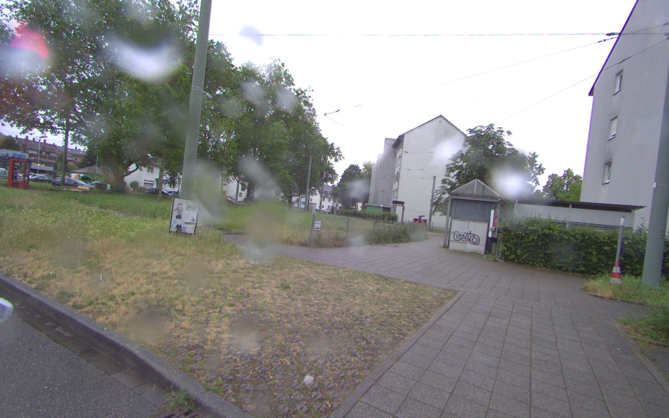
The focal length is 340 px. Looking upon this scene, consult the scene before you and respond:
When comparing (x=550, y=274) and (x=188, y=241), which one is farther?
(x=550, y=274)

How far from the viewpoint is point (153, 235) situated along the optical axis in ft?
26.6

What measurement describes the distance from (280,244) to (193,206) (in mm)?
3381

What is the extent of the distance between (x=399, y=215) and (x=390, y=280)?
158 ft

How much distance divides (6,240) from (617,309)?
11.8 m

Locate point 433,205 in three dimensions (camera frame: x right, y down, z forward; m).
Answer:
(12.59, -1.62, 44.12)

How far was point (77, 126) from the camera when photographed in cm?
3268

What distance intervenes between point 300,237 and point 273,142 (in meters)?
21.7

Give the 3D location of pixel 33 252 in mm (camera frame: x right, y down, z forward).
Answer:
(-5261, 561, 5974)

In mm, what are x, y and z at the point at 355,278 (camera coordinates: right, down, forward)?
(414, 1242, 7341)

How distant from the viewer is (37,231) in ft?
21.7

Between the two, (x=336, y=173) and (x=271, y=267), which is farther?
(x=336, y=173)

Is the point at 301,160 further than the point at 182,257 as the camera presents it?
Yes

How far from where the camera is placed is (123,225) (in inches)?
351

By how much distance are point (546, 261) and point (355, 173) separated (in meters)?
64.9

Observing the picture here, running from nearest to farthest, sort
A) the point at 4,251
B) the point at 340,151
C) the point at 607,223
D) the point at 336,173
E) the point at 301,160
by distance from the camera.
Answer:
1. the point at 4,251
2. the point at 607,223
3. the point at 340,151
4. the point at 301,160
5. the point at 336,173

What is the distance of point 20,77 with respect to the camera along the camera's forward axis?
25954mm

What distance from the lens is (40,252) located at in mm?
6187

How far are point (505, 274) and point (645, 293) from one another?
9.94ft

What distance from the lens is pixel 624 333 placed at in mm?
5320

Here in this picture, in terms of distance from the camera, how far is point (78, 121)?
31273 mm

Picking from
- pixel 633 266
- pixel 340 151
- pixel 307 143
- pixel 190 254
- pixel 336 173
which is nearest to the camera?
pixel 190 254

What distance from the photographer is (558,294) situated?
25.4 ft
